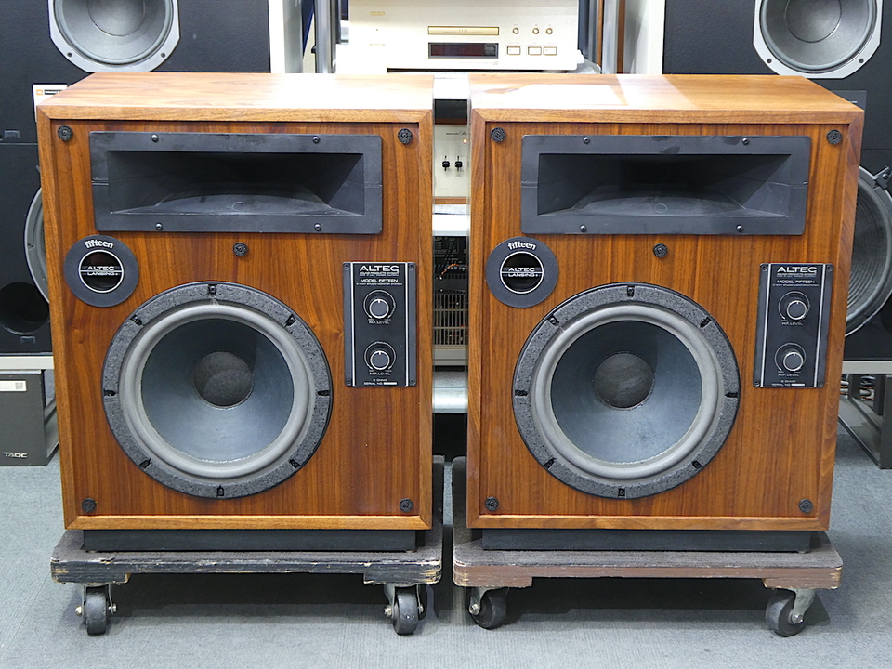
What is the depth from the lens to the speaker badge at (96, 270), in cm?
256.4
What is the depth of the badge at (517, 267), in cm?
258.4
